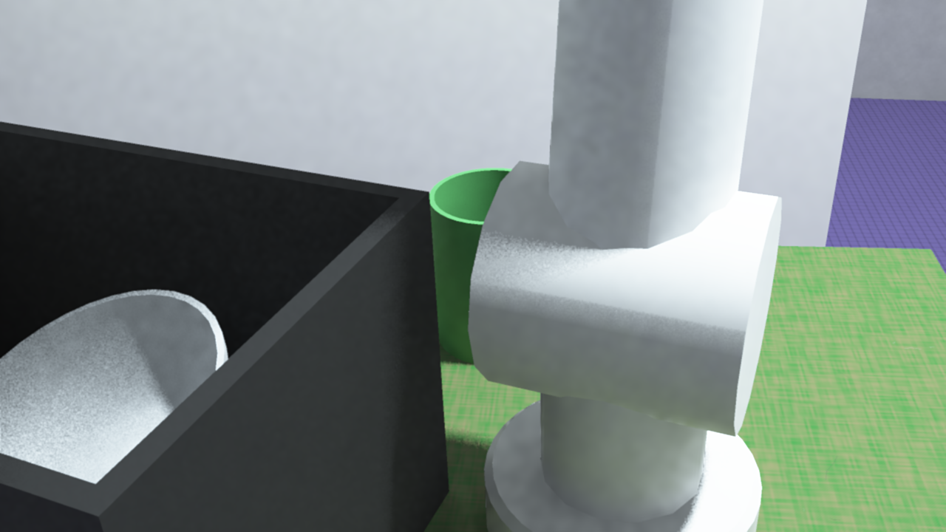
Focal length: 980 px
[request] Point (463, 141) is how far from the camera? Answer in mm.
[reply] 1018 millimeters
[request] Please tell me the depth of point (63, 270) as seen from the camera. Answer in mm.
[reply] 522 millimeters
[request] Tell me the distance from the viewpoint to point (347, 267). Answer in mm.
[reply] 361 millimeters
